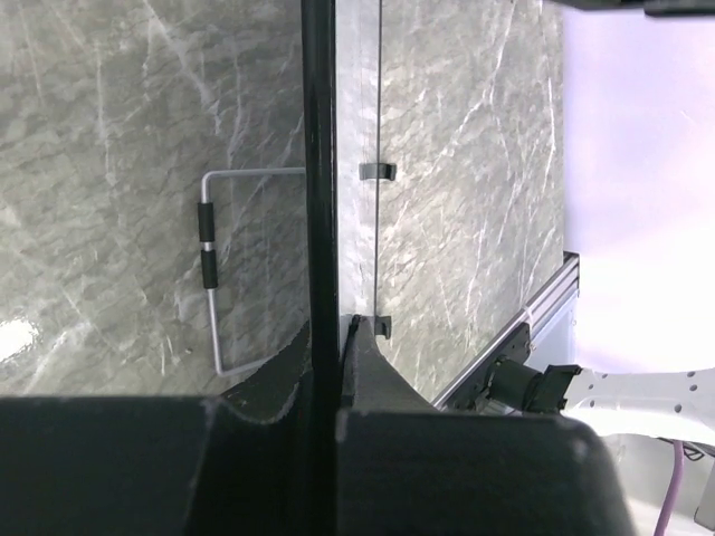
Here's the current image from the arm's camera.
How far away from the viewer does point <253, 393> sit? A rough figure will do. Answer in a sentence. Looking through the camera, point <253, 393> is about 0.08 m away.
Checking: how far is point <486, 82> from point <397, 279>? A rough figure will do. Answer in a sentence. Point <486, 82> and point <397, 279> sit about 0.24 m from each other.
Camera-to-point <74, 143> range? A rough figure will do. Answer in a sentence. Looking through the camera, point <74, 143> is about 0.24 m away.
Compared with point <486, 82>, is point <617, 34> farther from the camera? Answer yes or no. yes
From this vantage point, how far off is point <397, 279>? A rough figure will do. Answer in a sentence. The camera is separated from point <397, 279> by 0.45 m.
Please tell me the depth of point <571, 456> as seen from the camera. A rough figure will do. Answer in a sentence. Point <571, 456> has a depth from the camera of 0.03 m.
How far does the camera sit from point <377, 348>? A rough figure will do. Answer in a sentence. From the look of it, point <377, 348> is 0.11 m from the camera.
